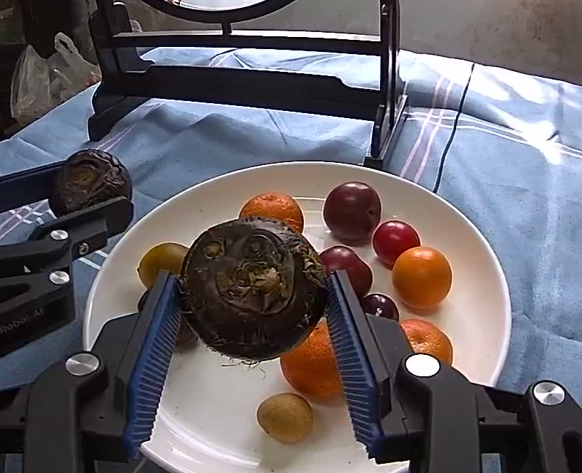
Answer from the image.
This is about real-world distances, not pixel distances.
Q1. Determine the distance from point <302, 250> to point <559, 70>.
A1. 1053 mm

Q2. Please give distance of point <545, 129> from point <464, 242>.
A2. 247 mm

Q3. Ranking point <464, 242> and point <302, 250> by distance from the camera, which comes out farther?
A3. point <464, 242>

